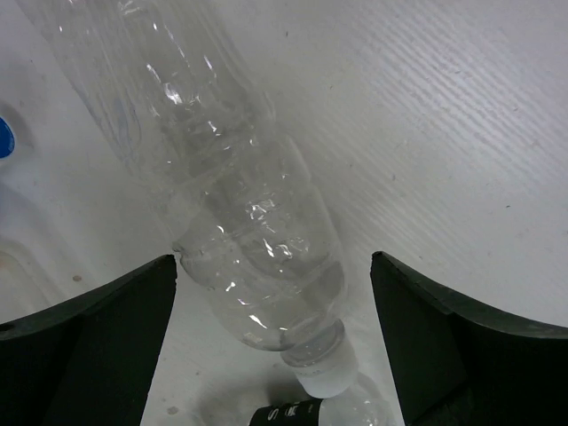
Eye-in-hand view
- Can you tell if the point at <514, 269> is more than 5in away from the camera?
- yes
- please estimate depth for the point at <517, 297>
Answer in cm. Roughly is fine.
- 18cm, roughly.
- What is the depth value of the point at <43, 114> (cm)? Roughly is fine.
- That's 17cm.
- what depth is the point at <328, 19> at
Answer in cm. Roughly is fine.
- About 14cm from the camera.
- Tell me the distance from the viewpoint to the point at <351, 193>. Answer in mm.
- Approximately 169mm.
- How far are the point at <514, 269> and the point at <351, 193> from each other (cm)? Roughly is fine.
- About 9cm.
